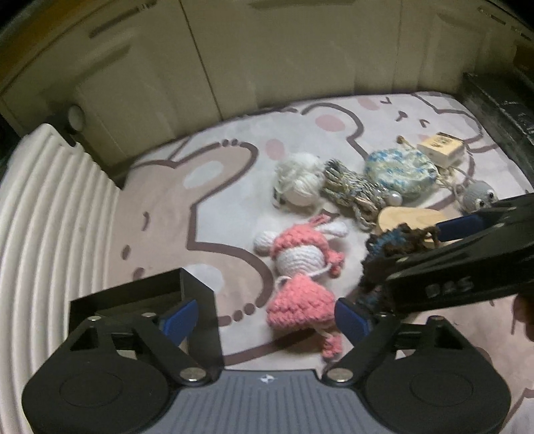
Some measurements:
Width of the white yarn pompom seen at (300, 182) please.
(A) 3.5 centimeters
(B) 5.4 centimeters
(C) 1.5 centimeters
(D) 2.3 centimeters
(B) 5.4 centimeters
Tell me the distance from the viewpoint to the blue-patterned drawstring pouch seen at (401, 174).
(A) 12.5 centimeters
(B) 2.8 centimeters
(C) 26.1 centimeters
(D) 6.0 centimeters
(C) 26.1 centimeters
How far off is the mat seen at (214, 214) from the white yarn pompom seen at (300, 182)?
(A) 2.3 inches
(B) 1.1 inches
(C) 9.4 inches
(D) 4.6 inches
(D) 4.6 inches
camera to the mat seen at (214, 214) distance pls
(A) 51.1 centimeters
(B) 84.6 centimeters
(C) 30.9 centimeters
(C) 30.9 centimeters
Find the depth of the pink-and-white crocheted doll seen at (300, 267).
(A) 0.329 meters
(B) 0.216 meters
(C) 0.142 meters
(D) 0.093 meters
(B) 0.216 meters
